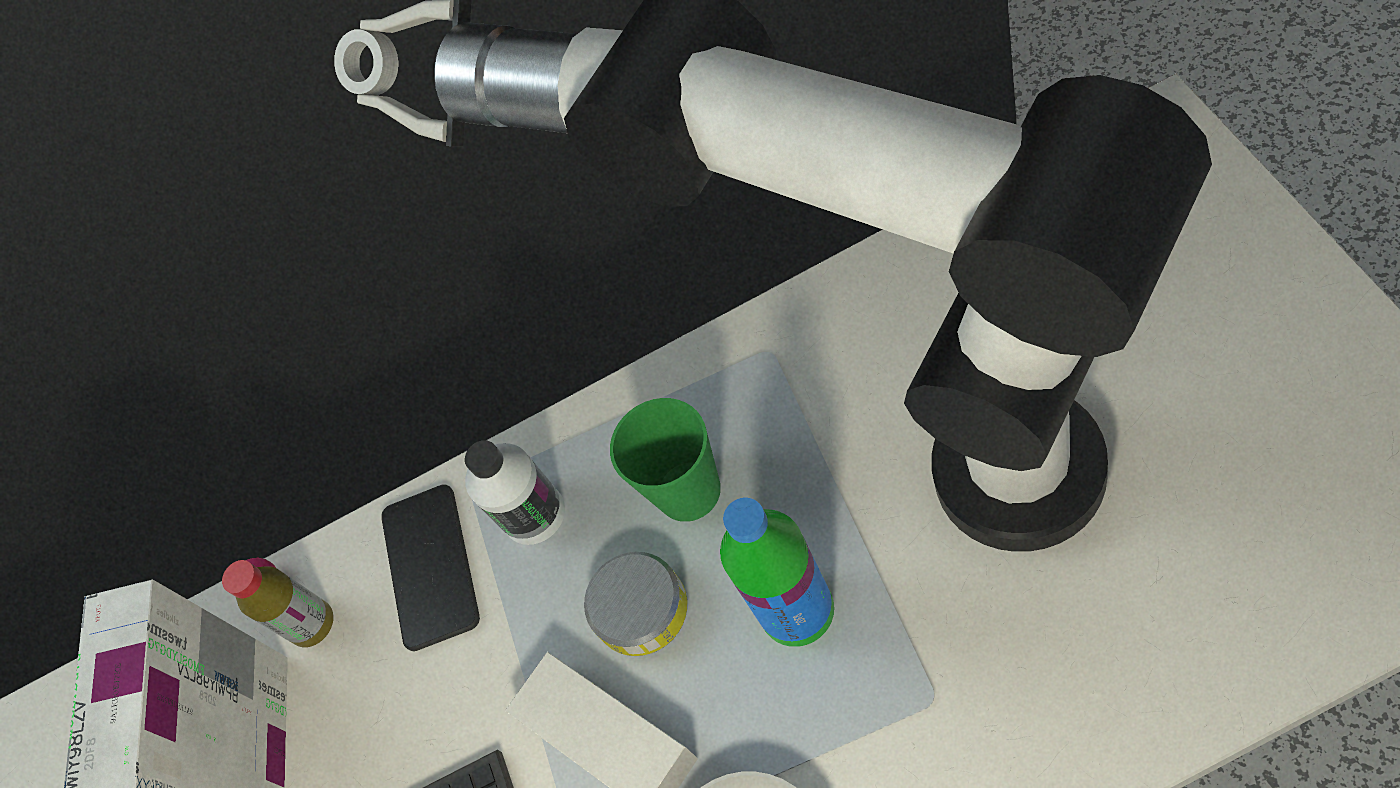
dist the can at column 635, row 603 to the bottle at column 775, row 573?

Approximately 7.4 inches.

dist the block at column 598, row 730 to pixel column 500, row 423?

Approximately 34.3 inches.

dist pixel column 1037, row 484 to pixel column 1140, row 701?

Approximately 7.2 inches.

